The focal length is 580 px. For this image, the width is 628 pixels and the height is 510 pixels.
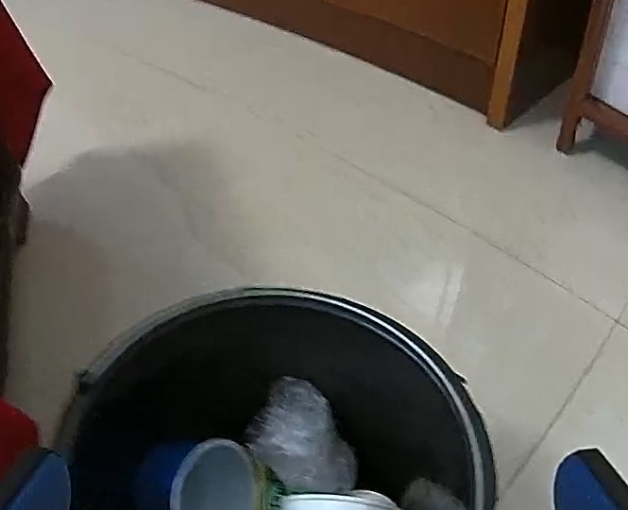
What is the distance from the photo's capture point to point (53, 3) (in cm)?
144.8

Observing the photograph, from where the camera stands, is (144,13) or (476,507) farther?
(144,13)

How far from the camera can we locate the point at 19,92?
26.65 inches

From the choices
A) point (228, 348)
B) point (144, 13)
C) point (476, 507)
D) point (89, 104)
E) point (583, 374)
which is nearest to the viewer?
point (476, 507)

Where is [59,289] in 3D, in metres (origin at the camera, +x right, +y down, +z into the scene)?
(-0.325, 0.041, 0.690)

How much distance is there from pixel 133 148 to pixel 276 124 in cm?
23.6

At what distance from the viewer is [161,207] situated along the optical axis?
31.45 inches

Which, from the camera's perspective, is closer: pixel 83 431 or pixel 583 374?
pixel 83 431

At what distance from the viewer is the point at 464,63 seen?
0.93 metres

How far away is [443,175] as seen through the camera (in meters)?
0.85

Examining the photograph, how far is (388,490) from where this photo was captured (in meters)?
0.43

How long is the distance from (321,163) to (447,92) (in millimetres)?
304

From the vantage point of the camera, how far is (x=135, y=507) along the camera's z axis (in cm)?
36.1

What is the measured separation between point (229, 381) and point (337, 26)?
867 mm

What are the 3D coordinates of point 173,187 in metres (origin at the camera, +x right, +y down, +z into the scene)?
(-0.205, -0.100, 0.828)

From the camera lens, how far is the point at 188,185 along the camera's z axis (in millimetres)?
832

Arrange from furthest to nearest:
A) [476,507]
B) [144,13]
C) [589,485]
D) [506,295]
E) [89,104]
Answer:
[144,13]
[89,104]
[506,295]
[476,507]
[589,485]

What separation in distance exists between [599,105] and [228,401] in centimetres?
74.0

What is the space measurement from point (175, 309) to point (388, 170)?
0.56m

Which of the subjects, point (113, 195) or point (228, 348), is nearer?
point (228, 348)

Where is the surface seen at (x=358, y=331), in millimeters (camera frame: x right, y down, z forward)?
(28, 47, 357)

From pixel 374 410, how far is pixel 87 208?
22.76 inches

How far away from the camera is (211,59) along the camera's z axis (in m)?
1.11
